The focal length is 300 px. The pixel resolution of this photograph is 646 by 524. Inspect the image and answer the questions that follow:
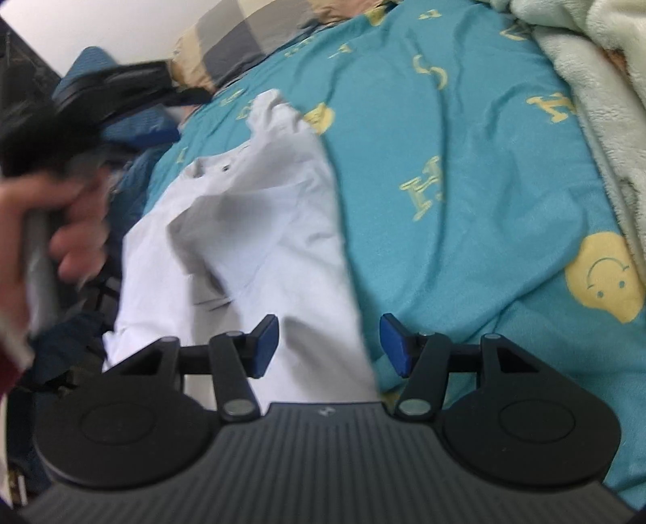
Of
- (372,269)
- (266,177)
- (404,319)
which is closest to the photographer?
(404,319)

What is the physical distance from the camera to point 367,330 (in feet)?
0.583

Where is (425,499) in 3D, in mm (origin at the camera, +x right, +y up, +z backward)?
(15, -39, -33)

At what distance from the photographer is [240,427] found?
0.050 m

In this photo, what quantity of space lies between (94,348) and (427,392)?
1732 mm

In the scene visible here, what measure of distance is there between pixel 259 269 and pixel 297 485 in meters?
0.198

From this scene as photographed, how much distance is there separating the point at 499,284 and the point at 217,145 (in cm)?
48.5

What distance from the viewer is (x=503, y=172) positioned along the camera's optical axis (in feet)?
0.677

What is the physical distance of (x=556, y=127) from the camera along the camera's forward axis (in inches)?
7.66

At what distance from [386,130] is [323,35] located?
15.38 inches

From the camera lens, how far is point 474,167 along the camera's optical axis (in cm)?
22.2

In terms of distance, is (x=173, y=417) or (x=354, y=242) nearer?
(x=173, y=417)

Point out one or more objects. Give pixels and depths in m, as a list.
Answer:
- teal bedsheet (464, 161): 0.229 m

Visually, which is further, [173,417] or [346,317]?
[346,317]

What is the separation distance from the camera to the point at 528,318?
5.24 inches

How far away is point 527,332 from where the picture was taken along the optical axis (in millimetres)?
131

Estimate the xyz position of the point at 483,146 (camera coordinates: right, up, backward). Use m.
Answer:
(0.139, 0.093, -0.231)

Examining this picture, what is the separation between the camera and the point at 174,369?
0.069m
